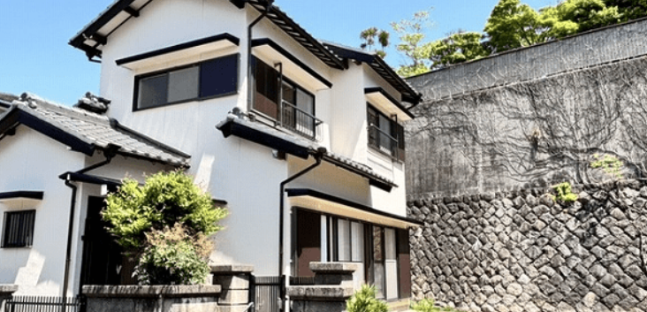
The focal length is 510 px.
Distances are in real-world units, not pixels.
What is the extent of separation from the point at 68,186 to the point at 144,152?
5.26ft

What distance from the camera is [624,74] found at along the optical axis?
48.0ft

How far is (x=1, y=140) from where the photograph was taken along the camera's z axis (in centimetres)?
1109

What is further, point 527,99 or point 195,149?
point 527,99

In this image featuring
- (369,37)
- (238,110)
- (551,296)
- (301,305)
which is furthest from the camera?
(369,37)

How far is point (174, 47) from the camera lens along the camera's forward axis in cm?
1231

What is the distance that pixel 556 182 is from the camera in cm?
1510

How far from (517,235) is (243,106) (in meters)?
9.11

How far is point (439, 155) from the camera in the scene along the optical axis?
17.5 meters

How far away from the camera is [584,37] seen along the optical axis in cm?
1608

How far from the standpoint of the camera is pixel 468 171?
1677 cm

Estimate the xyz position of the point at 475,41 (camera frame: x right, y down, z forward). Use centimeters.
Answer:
(902, -683, 3058)

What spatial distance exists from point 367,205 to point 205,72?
18.2 ft

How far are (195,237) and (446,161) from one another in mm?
10541

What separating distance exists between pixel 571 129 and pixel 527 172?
178cm

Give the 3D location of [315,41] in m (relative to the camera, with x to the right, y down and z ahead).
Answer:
(-0.22, -2.99, 13.51)

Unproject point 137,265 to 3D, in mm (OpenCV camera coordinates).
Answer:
(-3142, 1852, 8698)

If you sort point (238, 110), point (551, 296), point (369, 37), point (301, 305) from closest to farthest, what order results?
point (301, 305), point (238, 110), point (551, 296), point (369, 37)

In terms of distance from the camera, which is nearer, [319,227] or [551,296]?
[319,227]

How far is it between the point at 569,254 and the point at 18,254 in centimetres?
1347

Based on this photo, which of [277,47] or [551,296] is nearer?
[277,47]

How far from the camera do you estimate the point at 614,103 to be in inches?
576

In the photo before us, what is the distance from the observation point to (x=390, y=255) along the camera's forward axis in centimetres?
1516
